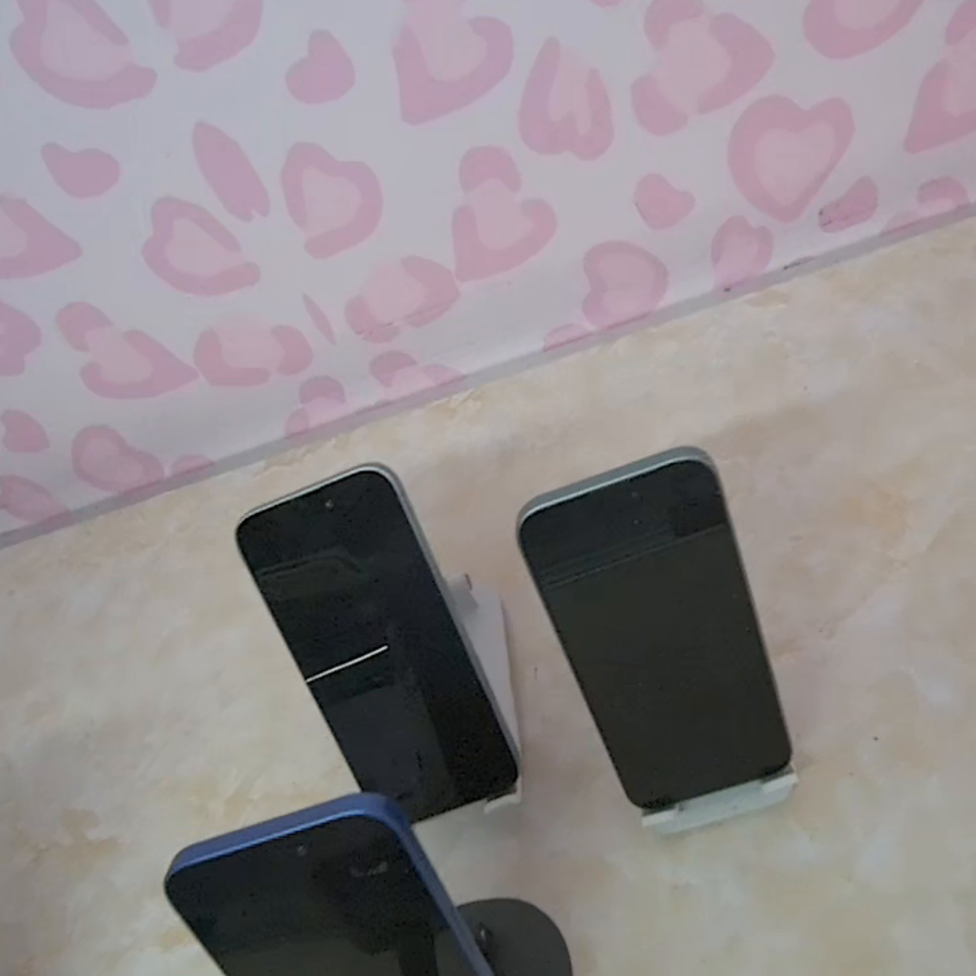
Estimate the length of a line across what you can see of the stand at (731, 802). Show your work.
Physical size ≈ 6.5 cm
Endpoints: (645, 828), (795, 783)
Size in the image = sqrt((795 - 645)^2 + (828 - 783)^2) = 157 px
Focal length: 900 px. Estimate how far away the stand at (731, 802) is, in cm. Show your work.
Depth = focal length * physical size / size in the image = 900 * 6.5 / 157 = 37.3 cm
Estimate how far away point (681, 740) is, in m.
0.36
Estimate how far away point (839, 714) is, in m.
0.40
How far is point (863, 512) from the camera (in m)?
0.45
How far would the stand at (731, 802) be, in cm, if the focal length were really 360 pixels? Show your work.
Depth = focal length * physical size / size in the image = 360 * 6.5 / 157 = 14.9 cm
